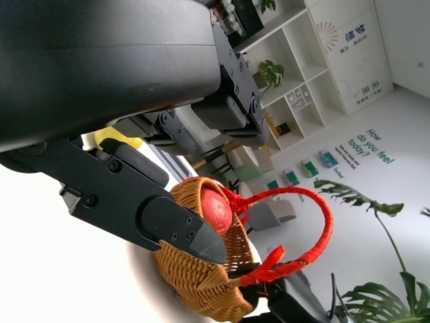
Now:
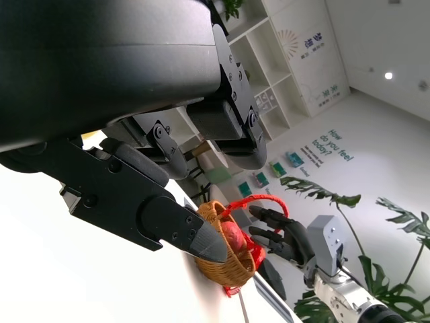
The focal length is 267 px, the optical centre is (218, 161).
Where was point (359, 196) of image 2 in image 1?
[401, 204]
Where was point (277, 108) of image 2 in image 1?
[312, 105]
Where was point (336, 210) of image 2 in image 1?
[375, 218]
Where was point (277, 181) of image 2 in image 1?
[309, 182]
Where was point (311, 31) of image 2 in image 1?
[353, 22]
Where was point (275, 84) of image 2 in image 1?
[311, 79]
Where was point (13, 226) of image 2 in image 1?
[43, 281]
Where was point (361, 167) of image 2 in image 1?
[403, 171]
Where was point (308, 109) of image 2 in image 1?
[344, 106]
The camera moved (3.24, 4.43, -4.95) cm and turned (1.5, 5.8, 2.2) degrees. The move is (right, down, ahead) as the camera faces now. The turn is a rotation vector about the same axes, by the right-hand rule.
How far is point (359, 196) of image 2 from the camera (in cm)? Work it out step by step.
Same point in image 1: (401, 204)
Lens distortion: small
Corrected for the turn = (401, 204) rotated by (-1.5, -5.8, -2.2) degrees = (366, 202)
Parallax in x = 366 - 359 = 7 px, too small to triangulate
Depth ≈ 202.8 cm
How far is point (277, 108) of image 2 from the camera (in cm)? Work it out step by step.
Same point in image 1: (312, 105)
Lens distortion: small
Corrected for the turn = (312, 105) rotated by (-1.5, -5.8, -2.2) degrees = (280, 111)
Parallax in x = 280 - 277 = 3 px, too small to triangulate
Depth ≈ 430.1 cm
